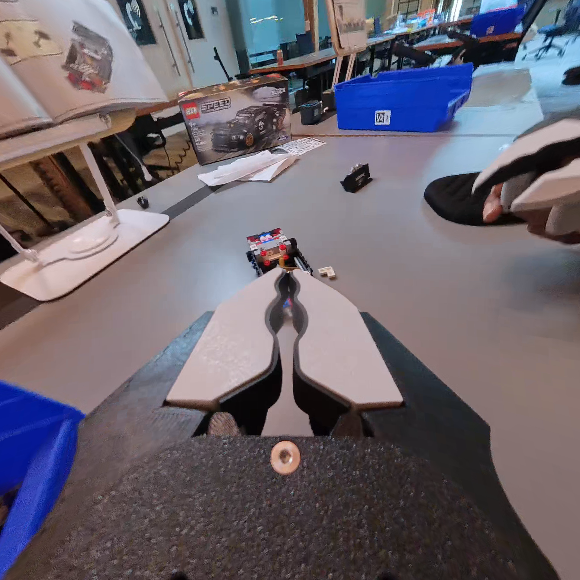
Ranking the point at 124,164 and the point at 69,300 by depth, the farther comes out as the point at 124,164.
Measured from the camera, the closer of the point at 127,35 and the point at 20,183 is the point at 127,35.
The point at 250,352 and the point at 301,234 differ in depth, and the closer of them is the point at 250,352.
